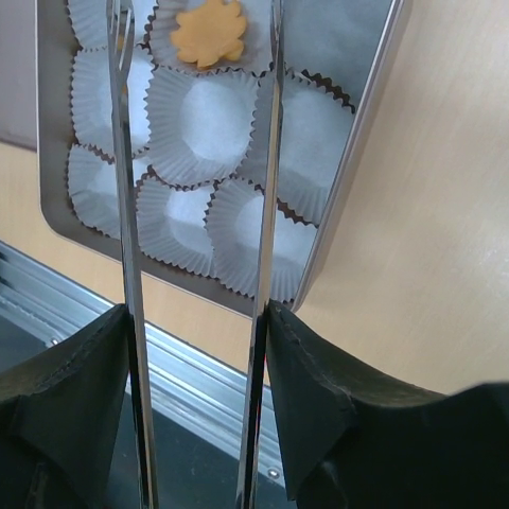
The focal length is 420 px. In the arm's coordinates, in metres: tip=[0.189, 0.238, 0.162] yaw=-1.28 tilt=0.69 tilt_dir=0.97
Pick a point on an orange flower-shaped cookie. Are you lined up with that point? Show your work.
Orange flower-shaped cookie: at (209, 32)
Spot straight below the gripper: (296, 228)
Error right in the image: about -0.054 m
Error up in the image: about 0.107 m
Image right, in the arm's axes = (cos(yaw), sin(yaw)) = (cos(-1.28), sin(-1.28)) = (0.287, -0.958)
Image up, in the arm's axes = (-sin(yaw), cos(yaw)) = (0.958, 0.287)
Move = error right * image right + error up * image up = -0.054 * (0.287, -0.958) + 0.107 * (0.958, 0.287) = (0.087, 0.082) m
New position = tip + move = (0.189, 0.238) + (0.087, 0.082) = (0.276, 0.320) m
Length of the move = sqrt(0.087^2 + 0.082^2) = 0.120 m
Lined up (within 0.02 m)? 0.120 >= 0.02, so no
